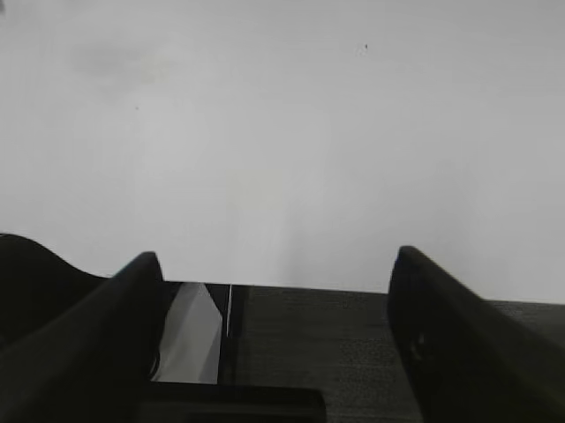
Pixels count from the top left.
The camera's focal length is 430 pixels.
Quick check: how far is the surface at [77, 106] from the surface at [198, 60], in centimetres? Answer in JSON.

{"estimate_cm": 8.1}

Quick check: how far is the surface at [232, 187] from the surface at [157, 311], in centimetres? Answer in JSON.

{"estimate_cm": 16.6}

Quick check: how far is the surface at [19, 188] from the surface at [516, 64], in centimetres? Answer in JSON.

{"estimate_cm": 32.1}

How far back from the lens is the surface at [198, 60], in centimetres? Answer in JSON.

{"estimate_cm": 27.1}

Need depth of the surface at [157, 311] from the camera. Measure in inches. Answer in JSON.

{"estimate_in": 4.4}

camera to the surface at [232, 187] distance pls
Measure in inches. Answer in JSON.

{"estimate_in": 10.8}

